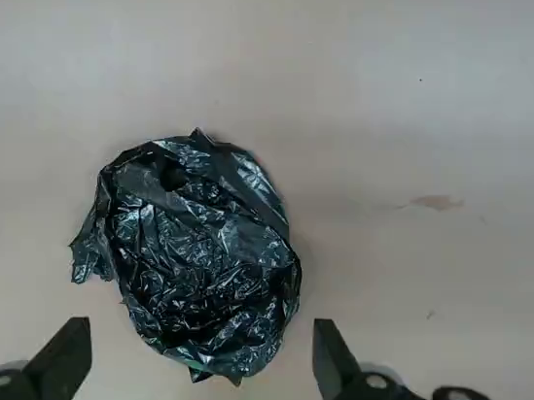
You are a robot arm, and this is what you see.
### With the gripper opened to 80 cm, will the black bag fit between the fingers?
yes

